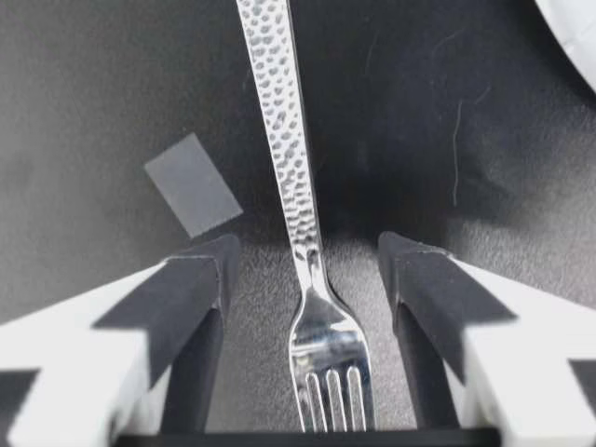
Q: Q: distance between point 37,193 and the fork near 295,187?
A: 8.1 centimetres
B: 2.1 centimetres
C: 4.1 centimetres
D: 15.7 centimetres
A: A: 8.1 centimetres
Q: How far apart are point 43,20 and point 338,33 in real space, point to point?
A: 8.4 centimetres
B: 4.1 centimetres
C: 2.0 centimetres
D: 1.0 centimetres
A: A: 8.4 centimetres
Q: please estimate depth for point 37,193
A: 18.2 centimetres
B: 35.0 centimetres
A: A: 18.2 centimetres
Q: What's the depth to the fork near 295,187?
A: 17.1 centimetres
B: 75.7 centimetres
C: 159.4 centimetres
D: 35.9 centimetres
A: A: 17.1 centimetres
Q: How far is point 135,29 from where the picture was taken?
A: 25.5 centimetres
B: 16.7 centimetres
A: B: 16.7 centimetres
